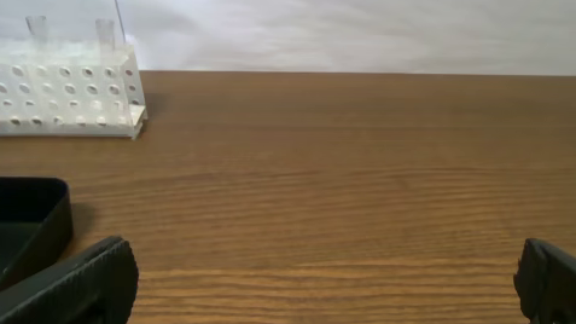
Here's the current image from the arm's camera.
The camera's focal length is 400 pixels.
Prompt: Does the white perforated plastic rack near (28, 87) appear on the left or right relative to the tool tip?
Response: left

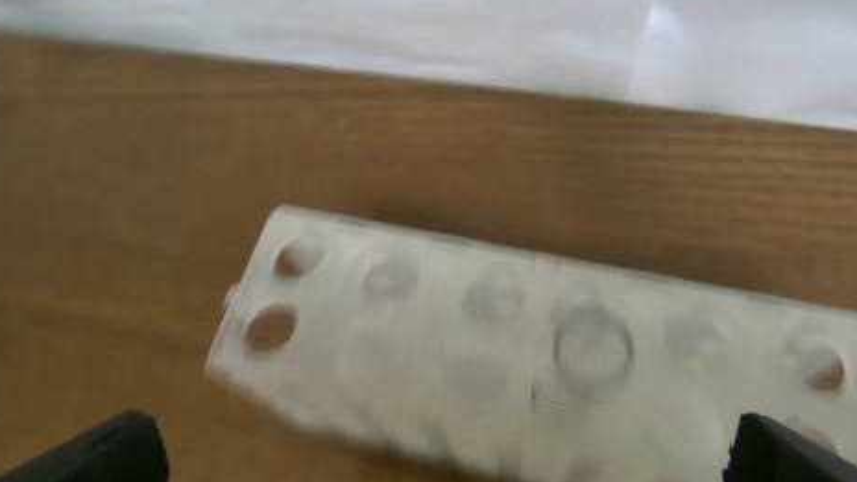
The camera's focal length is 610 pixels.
Prompt: Does the white perforated plastic rack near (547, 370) appear on the left or right relative to the tool tip?
Response: right

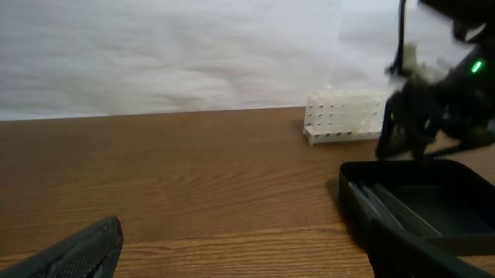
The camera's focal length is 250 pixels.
Prompt: Does the black rectangular tray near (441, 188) appear on the left or right relative to the tool tip?
Response: right

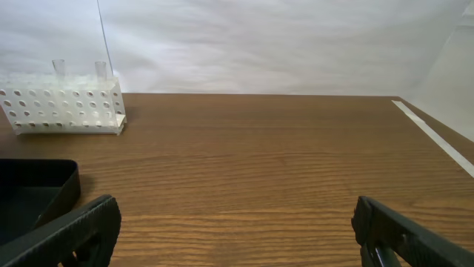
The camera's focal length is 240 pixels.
Prompt: Does the white perforated plastic rack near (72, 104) appear on the left or right relative to the tool tip?
Response: left

